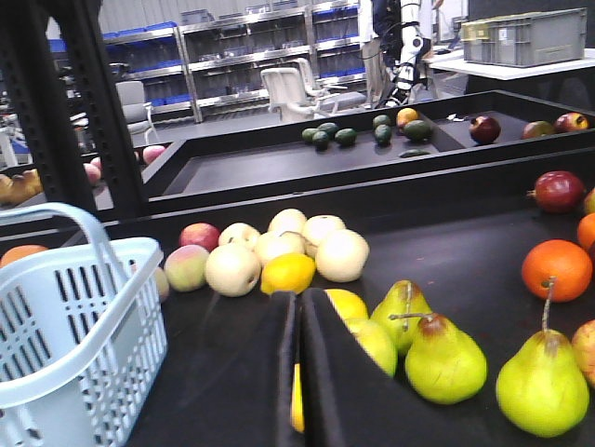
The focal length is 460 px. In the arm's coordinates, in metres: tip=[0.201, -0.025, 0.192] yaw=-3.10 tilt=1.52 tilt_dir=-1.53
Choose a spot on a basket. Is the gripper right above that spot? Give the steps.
Basket: at (84, 345)
Going straight down, the gripper lands: below the picture
Gap right in the picture ≈ -0.186 m
Gap up in the picture ≈ 0.212 m
Picture right, in the arm's axes = (cos(yaw), sin(yaw)) = (cos(-3.10), sin(-3.10)) = (-0.999, -0.042)
Picture up, in the arm's axes = (-sin(yaw), cos(yaw)) = (0.042, -0.999)
Move = gap right * picture right + gap up * picture up = -0.186 * (-0.999, -0.042) + 0.212 * (0.042, -0.999) = (0.195, -0.204) m
Target = tip + move = (0.201, -0.025) + (0.195, -0.204) = (0.396, -0.229) m
Length of the move = sqrt(0.195^2 + (-0.204)^2) = 0.282 m
Lined up (within 0.02 m)? 0.282 >= 0.02, so no
